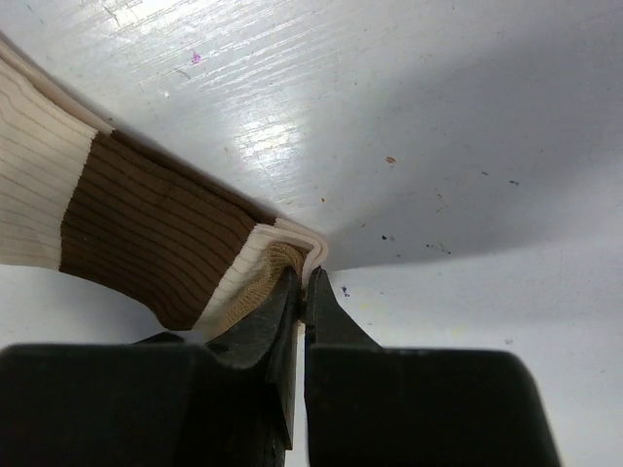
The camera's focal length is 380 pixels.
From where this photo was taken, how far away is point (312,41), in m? I'd say 0.106 m.
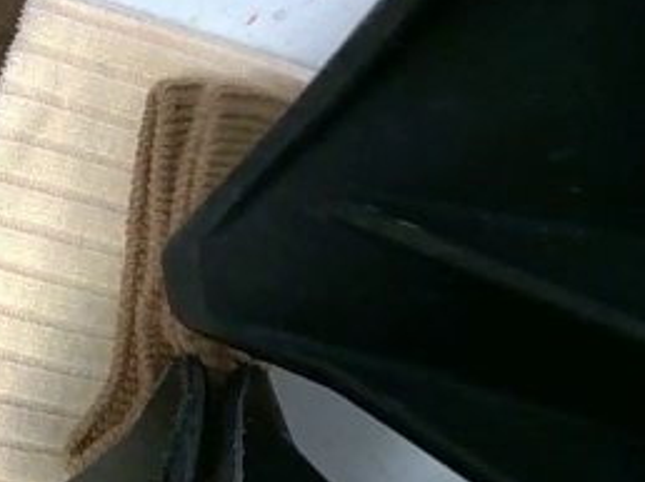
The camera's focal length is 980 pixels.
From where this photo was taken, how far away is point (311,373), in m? I'd say 0.118 m.
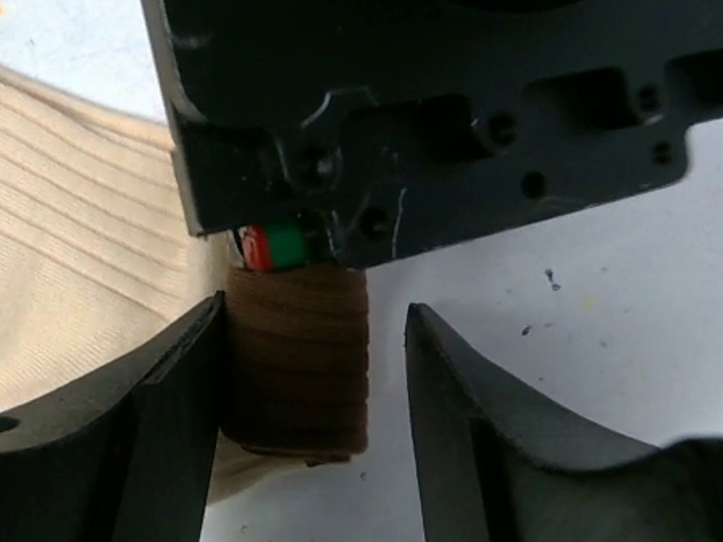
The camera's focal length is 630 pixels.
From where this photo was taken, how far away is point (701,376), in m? I'd say 0.176 m.
